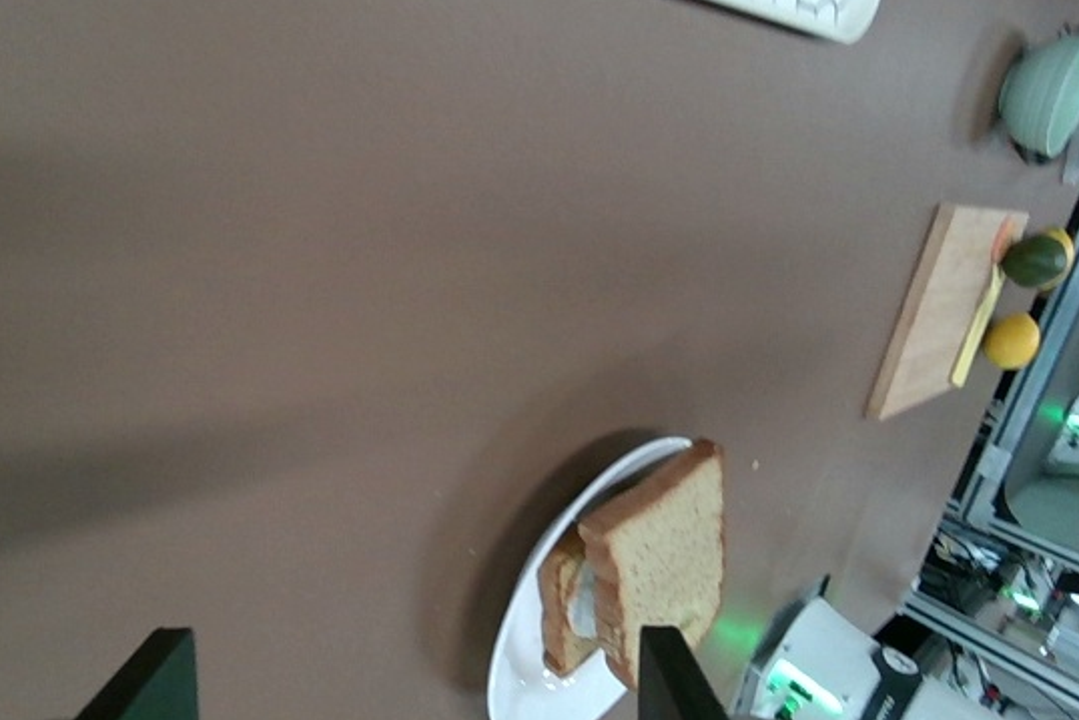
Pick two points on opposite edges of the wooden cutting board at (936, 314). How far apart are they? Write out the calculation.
Real size ≈ 24.6 cm
Endpoints: (890, 417), (985, 209)
Size in pixels = √((985 - 890)² + (417 - 209)²) = 229 px
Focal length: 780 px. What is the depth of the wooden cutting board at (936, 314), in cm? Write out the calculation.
Depth = focal length × real size / size in pixels = 780 × 24.6 / 229 = 83.8 cm
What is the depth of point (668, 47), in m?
0.385
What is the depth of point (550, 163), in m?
0.356
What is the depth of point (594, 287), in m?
0.414
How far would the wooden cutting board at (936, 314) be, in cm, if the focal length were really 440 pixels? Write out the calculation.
Depth = focal length × real size / size in pixels = 440 × 24.6 / 229 = 47.3 cm
